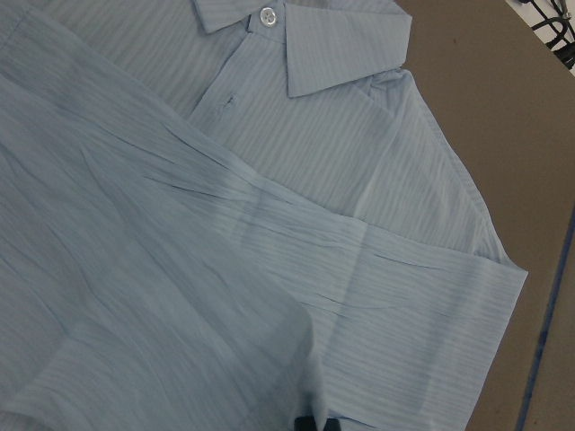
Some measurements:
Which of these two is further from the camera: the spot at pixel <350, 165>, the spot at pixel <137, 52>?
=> The spot at pixel <350, 165>
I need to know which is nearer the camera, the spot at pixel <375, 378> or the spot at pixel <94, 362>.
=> The spot at pixel <94, 362>
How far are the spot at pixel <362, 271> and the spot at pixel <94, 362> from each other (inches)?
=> 7.1 inches
